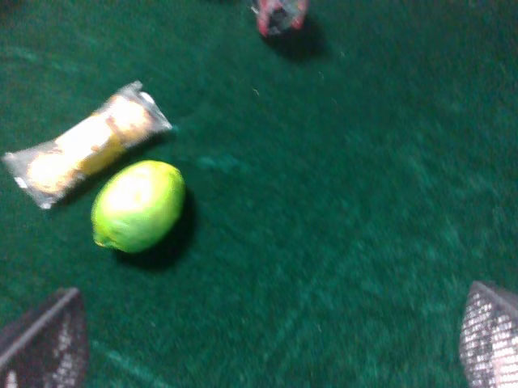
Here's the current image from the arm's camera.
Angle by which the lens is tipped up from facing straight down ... 15 deg
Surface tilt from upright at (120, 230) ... 53 deg
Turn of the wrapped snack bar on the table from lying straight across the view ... 37 deg
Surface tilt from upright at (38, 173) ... 70 deg
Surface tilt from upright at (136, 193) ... 80 deg
